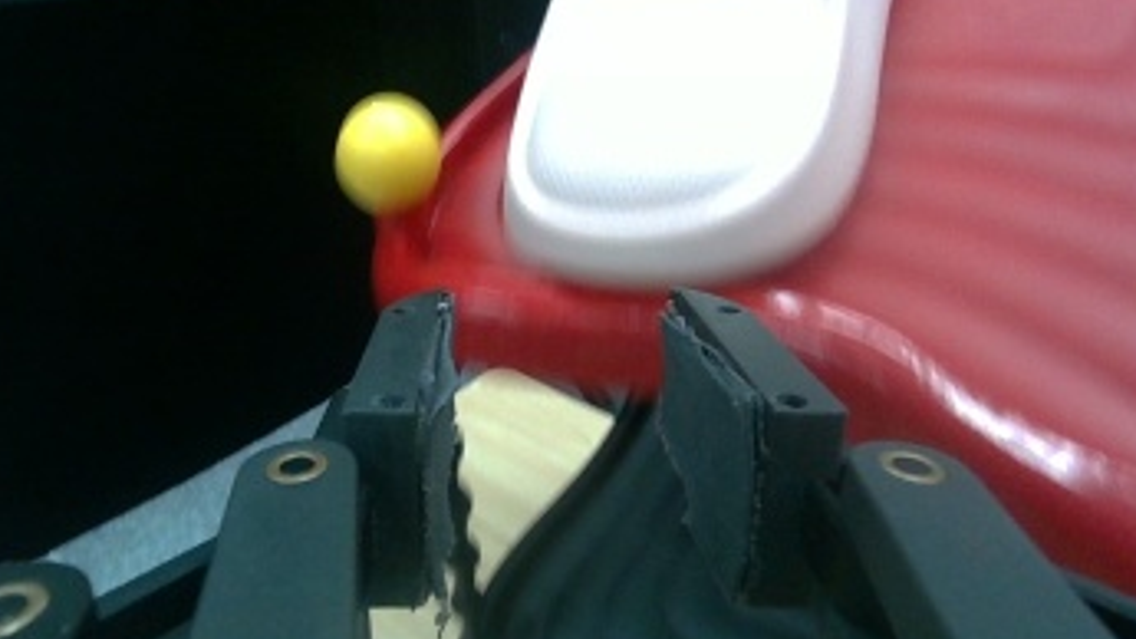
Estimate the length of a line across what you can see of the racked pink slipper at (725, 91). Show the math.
Physical span ≈ 9.4 cm
Opposite edges: (534, 53), (873, 122)
Span in the image = √((873 - 534)² + (122 - 53)²) = 346 px
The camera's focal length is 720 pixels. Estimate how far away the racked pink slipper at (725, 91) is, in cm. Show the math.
Distance from the camera = focal length · physical span / span in the image = 720 · 9.4 / 346 = 19.6 cm
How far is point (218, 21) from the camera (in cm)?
112.3
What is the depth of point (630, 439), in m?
0.36
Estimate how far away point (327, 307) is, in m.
1.43
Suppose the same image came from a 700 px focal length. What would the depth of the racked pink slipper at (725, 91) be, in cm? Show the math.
Distance from the camera = focal length · physical span / span in the image = 700 · 9.4 / 346 = 19.0 cm
